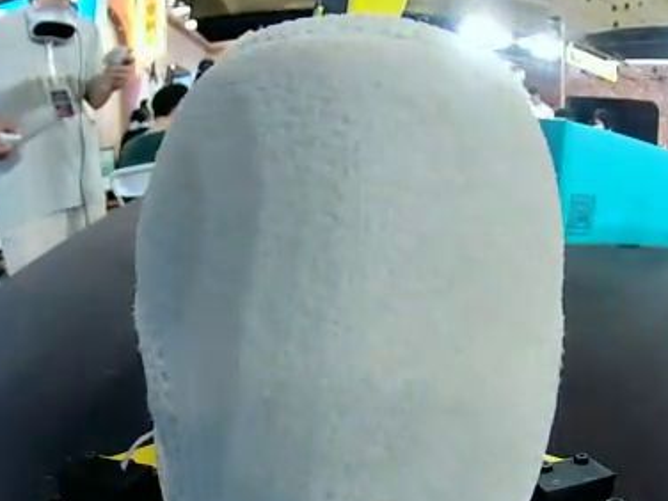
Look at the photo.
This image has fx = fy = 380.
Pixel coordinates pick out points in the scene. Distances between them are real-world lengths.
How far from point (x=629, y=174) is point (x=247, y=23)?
Looks like 6.28 m.
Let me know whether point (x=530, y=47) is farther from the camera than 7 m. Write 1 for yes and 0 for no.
0
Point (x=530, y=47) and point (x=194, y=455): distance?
roughly 6.09 m
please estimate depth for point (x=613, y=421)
0.12 m or so.
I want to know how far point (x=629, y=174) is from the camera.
Roughly 0.34 m from the viewpoint.
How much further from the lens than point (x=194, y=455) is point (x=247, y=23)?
5.13 m.
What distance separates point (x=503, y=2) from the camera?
Close to 4.35 m.
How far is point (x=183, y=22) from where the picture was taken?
About 4.64 m from the camera.
